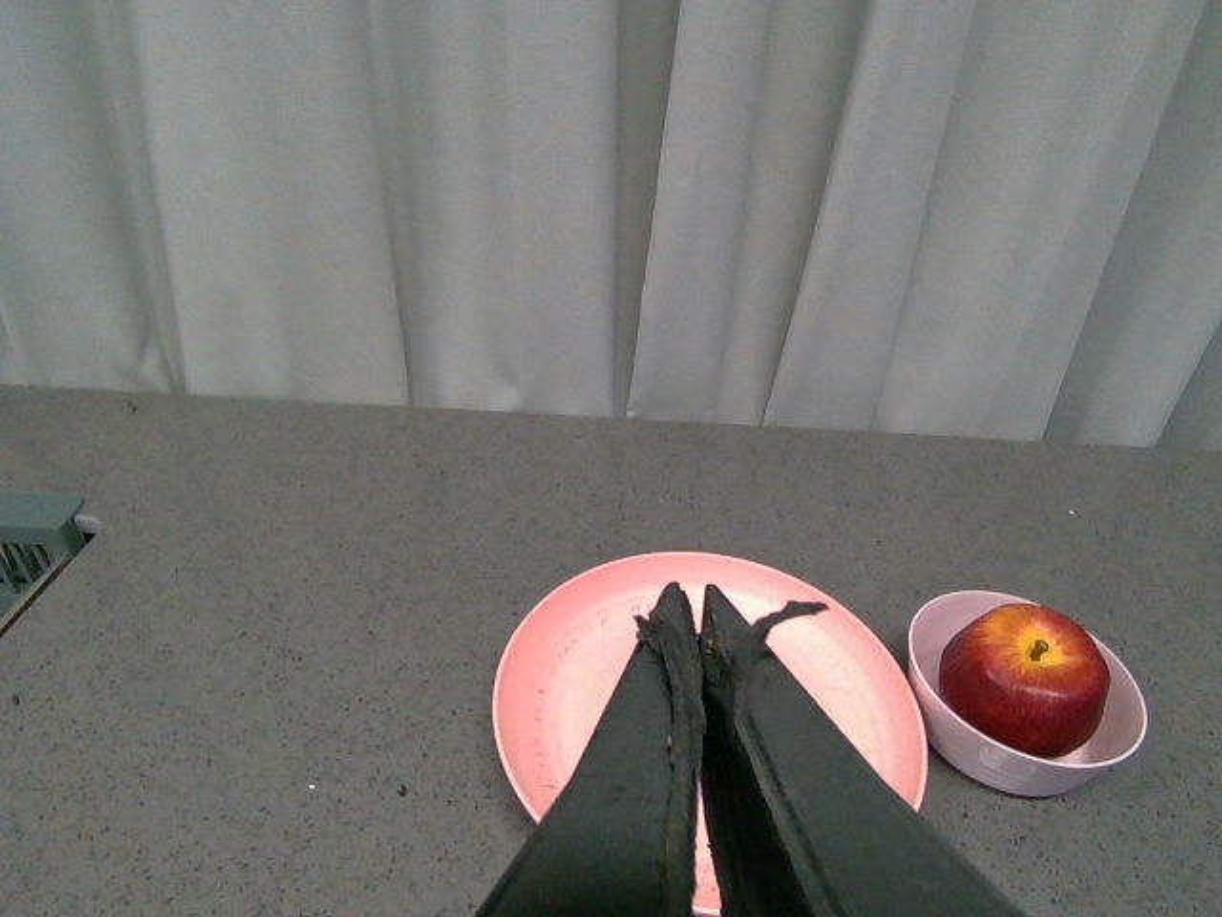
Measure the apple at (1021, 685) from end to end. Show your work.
Actual span ≈ 7.6 cm
Opposite edges: (995, 739), (1058, 612)
Apparent span = √((1058 − 995)² + (739 − 612)²) = 142 px
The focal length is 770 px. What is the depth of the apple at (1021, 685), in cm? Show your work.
Distance from the camera = focal length × actual span ÷ apparent span = 770 × 7.6 ÷ 142 = 41.2 cm
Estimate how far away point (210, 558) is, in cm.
51.8
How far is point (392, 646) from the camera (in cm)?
46.2
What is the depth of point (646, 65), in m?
0.56
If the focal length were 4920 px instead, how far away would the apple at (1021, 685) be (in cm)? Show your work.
Distance from the camera = focal length × actual span ÷ apparent span = 4920 × 7.6 ÷ 142 = 263.3 cm
